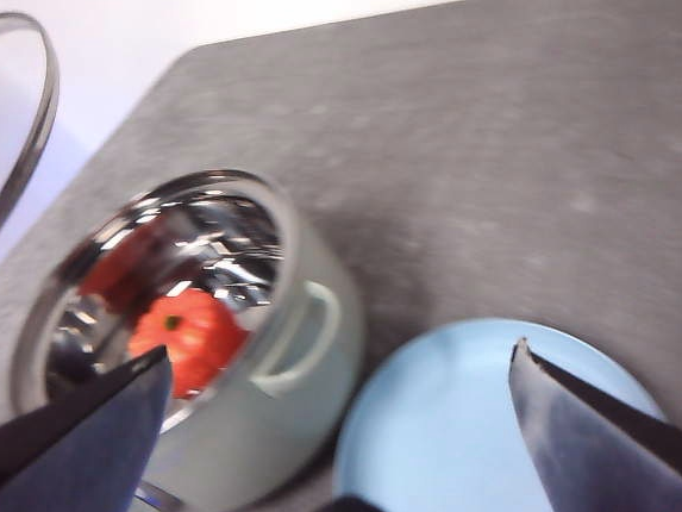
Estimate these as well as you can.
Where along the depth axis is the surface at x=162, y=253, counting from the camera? around 0.471 m
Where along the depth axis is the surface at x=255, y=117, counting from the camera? around 0.751 m
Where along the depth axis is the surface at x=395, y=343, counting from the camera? around 0.428 m
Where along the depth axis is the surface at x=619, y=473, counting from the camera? around 0.090 m
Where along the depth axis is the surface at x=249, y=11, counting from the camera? around 0.891 m
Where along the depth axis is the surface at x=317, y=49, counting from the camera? around 0.800 m
